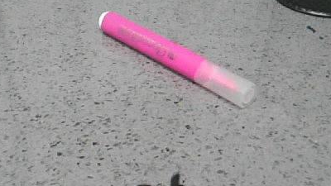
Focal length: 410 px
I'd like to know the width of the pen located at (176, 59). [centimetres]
1.6 cm
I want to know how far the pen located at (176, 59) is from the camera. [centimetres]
25.3 cm
